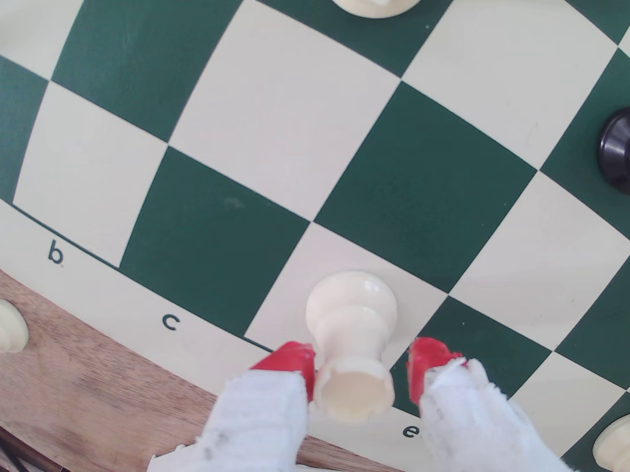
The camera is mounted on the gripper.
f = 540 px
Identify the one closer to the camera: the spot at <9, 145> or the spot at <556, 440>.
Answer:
spot at <9, 145>
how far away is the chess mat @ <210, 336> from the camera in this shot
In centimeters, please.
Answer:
12.5
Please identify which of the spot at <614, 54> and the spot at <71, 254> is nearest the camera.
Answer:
spot at <614, 54>
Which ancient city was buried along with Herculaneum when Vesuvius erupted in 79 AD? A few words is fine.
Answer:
The city of Pompeii
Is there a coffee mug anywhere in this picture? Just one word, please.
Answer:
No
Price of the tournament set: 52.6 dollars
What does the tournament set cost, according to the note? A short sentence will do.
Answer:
The tournament set costs 52.6 dollars.
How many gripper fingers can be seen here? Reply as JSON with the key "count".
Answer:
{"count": 2}
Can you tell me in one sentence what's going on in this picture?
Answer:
A gripper with red-tipped fingers is positioned around a white chess piece on a green and white chessboard resting on a wooden surface.
